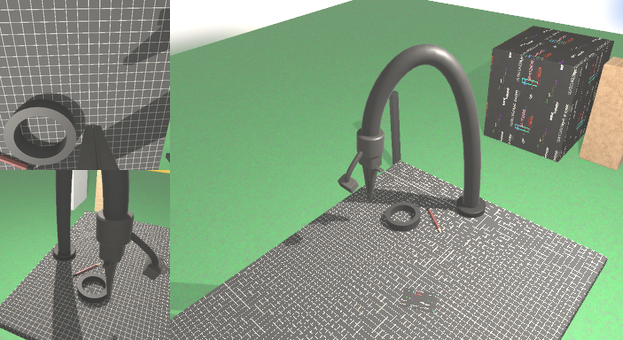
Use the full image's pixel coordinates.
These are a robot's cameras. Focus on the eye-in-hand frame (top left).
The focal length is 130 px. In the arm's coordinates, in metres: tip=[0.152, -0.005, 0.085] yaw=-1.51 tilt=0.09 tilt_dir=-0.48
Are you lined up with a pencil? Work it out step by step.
Pencil: at (2, 158)
Spot straight below the gripper: (85, 90)
Gap right in the image ~ -0.139 m
Gap up in the image ~ -0.119 m
Image right, in the arm's axes = (cos(yaw), sin(yaw)) = (cos(-1.51), sin(-1.51)) = (0.061, -0.998)
Image up, in the arm's axes = (-sin(yaw), cos(yaw)) = (0.998, 0.061)
Move = gap right * image right + gap up * image up = -0.139 * (0.061, -0.998) + (-0.119) * (0.998, 0.061) = (-0.127, 0.131) m
Goal = tip + move = (0.152, -0.005) + (-0.127, 0.131) = (0.025, 0.126) m
Length of the move = sqrt((-0.127)**2 + 0.131**2) = 0.182 m
Lined up (within 0.02 m)? 0.182 >= 0.02, so no
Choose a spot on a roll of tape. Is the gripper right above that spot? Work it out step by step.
Roll of tape: at (33, 150)
Spot straight below the gripper: (85, 90)
Gap right in the image ~ -0.084 m
Gap up in the image ~ -0.099 m
Image right, in the arm's axes = (cos(yaw), sin(yaw)) = (cos(-1.51), sin(-1.51)) = (0.061, -0.998)
Image up, in the arm's axes = (-sin(yaw), cos(yaw)) = (0.998, 0.061)
Move = gap right * image right + gap up * image up = -0.084 * (0.061, -0.998) + (-0.099) * (0.998, 0.061) = (-0.104, 0.078) m
Goal = tip + move = (0.152, -0.005) + (-0.104, 0.078) = (0.048, 0.073) m
Length of the move = sqrt((-0.104)**2 + 0.078**2) = 0.130 m
Lined up (within 0.02 m)? 0.130 >= 0.02, so no
